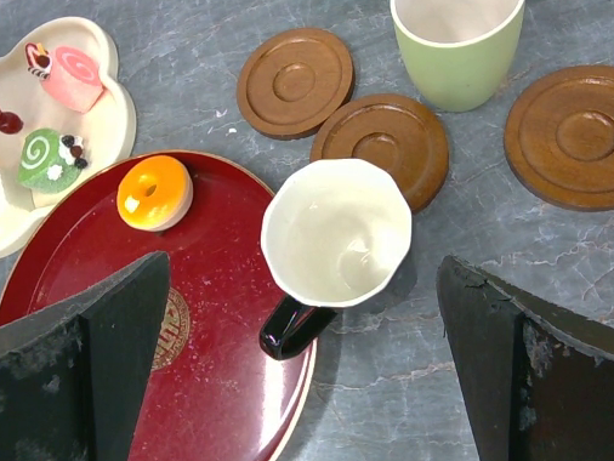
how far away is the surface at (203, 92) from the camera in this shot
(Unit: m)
0.459
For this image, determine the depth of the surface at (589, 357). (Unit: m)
0.073
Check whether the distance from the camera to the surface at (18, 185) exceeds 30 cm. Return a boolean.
True
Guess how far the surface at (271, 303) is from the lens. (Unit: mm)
372
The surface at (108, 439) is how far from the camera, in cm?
10.8
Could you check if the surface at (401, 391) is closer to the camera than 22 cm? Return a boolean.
False
